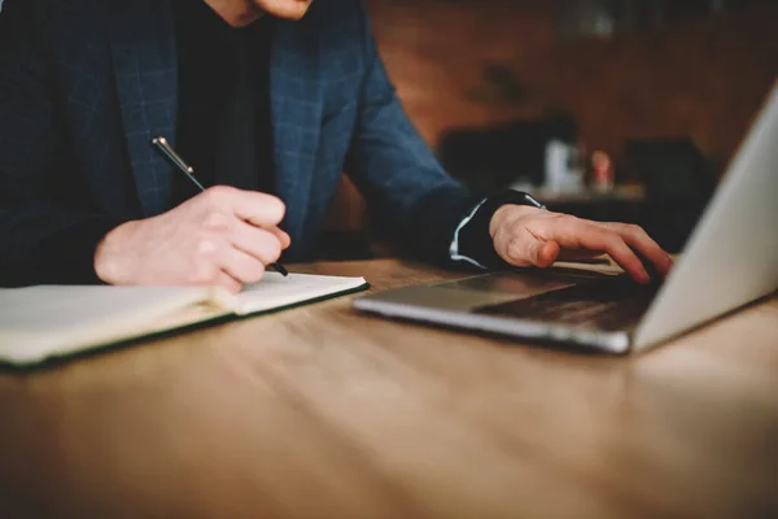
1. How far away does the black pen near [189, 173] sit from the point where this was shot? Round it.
Estimated at 0.53 m.
